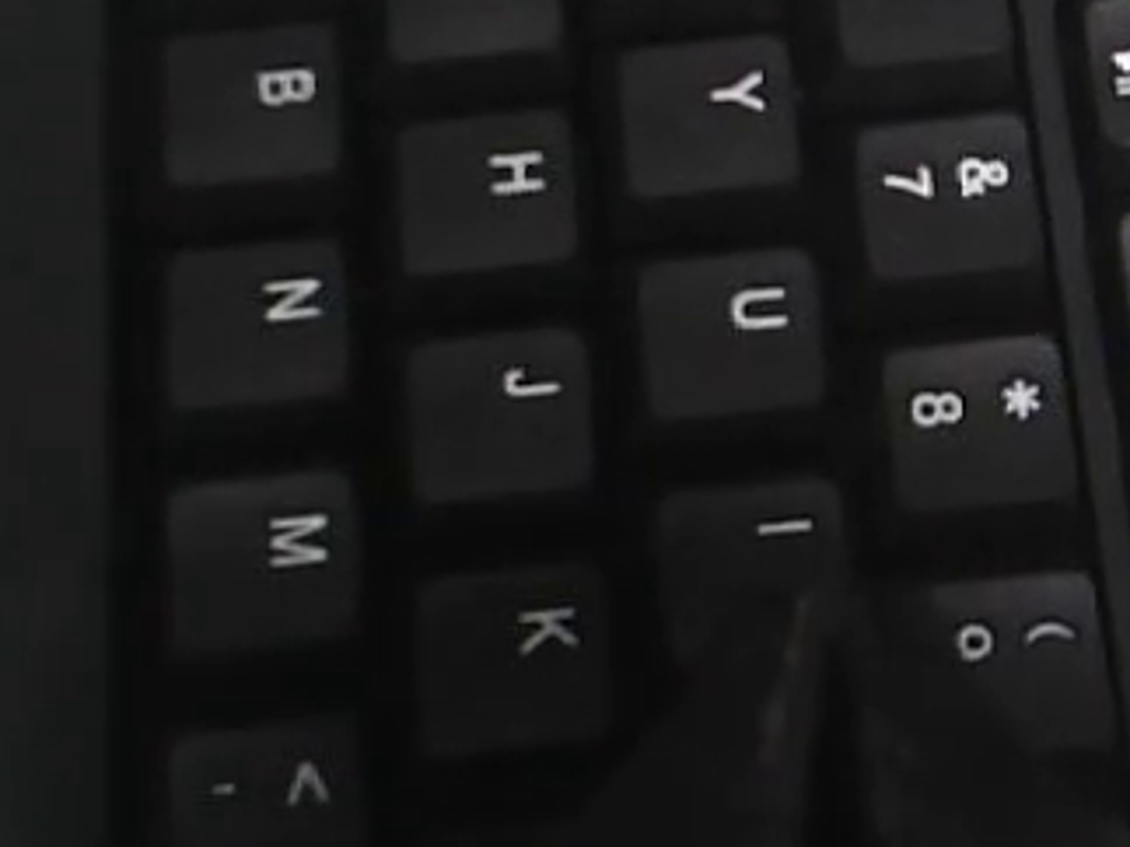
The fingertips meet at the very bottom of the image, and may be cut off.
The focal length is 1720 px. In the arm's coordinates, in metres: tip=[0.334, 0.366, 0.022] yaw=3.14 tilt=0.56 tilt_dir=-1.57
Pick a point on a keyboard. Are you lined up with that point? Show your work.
Keyboard: at (467, 120)
Going straight down, the gripper lands at: (826, 792)
Offset right in the picture ≈ -0.030 m
Offset up in the picture ≈ 0.055 m
Picture right, in the arm's axes = (cos(yaw), sin(yaw)) = (cos(3.14), sin(3.14)) = (-1.000, 0.002)
Picture up, in the arm's axes = (-sin(yaw), cos(yaw)) = (-0.002, -1.000)
Move = offset right × picture right + offset up × picture up = -0.030 × (-1.000, 0.002) + 0.055 × (-0.002, -1.000) = (0.030, -0.055) m
New position = tip + move = (0.334, 0.366) + (0.030, -0.055) = (0.364, 0.311) m
Distance to move = √(0.030² + (-0.055)²) = 0.063 m
Lined up (within 0.02 m)? 0.063 ≥ 0.02, so no
